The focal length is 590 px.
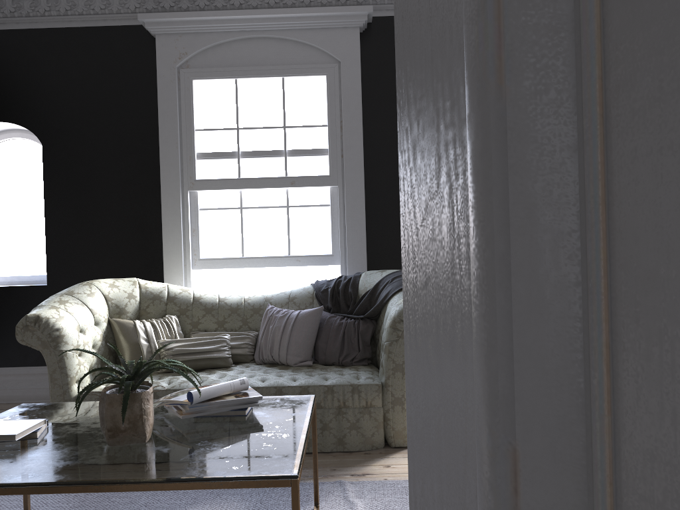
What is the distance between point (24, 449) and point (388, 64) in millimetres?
4453

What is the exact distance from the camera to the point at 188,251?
17.6 ft

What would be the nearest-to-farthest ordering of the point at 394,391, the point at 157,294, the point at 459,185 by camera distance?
the point at 459,185
the point at 394,391
the point at 157,294

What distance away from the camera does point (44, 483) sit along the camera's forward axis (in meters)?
1.81

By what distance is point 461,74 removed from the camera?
0.22 meters

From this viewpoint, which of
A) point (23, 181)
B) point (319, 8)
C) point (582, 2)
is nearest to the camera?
point (582, 2)

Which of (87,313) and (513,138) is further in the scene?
(87,313)

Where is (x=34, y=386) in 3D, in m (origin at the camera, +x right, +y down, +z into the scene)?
(-2.84, 1.11, 5.46)

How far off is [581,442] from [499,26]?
0.14 metres

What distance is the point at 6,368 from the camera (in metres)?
5.48

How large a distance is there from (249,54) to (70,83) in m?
1.69

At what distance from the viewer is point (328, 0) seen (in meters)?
5.38

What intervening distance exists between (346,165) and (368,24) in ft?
4.39

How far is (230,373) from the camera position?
4155mm

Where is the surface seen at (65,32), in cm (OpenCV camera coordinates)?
(-254, -217, 545)

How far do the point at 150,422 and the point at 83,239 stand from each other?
3761 millimetres

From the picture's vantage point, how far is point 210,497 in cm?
307

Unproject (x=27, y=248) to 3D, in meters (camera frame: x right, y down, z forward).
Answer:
(-3.09, -0.19, 5.82)

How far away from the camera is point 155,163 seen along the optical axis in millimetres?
5458

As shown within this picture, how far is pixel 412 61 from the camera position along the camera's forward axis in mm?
264

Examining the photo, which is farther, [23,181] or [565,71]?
[23,181]

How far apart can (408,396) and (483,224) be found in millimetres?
116

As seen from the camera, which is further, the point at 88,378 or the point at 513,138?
the point at 88,378
